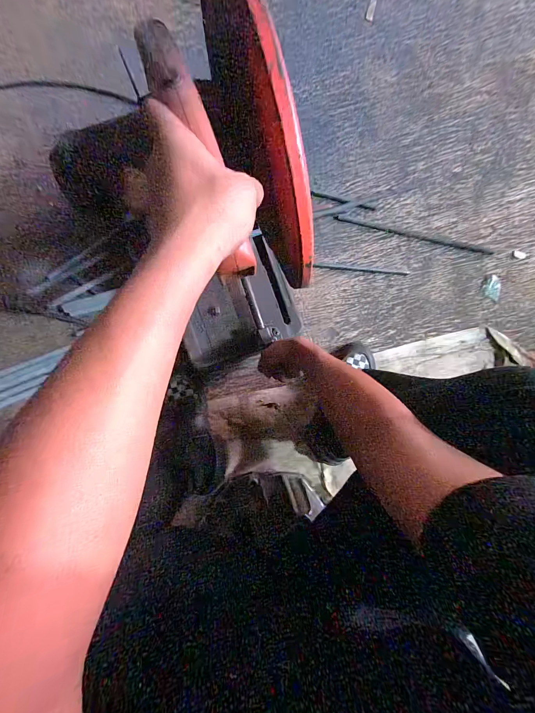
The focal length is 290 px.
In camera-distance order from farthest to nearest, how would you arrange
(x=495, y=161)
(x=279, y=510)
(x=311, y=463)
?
(x=495, y=161) > (x=311, y=463) > (x=279, y=510)

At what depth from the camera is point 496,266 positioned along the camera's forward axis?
0.72 meters

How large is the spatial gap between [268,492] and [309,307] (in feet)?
1.38

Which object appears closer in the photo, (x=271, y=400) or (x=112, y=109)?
(x=271, y=400)

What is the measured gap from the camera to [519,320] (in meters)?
0.70

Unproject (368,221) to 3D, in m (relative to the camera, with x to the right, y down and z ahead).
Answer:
(0.245, -0.330, 0.706)

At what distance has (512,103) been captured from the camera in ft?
2.39

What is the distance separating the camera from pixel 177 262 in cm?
15.7

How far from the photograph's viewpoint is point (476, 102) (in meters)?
0.73

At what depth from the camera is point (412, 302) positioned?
0.71 m

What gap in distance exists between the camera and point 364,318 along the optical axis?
70.0 centimetres

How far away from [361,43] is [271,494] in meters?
1.08

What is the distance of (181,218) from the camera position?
0.17 metres

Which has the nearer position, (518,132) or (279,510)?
(279,510)

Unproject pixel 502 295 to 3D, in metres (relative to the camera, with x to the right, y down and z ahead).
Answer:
(0.582, -0.151, 0.718)

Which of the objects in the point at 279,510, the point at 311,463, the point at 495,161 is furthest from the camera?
the point at 495,161

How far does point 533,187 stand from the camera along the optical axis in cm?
72.0

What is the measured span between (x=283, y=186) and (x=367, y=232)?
0.50 meters

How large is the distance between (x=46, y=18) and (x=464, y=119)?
3.459 ft

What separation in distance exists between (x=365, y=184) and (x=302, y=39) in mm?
366

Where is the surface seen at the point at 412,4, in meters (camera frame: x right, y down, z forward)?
(0.361, -0.873, 0.718)

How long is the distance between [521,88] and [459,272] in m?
0.50

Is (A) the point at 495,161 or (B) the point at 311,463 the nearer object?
(B) the point at 311,463
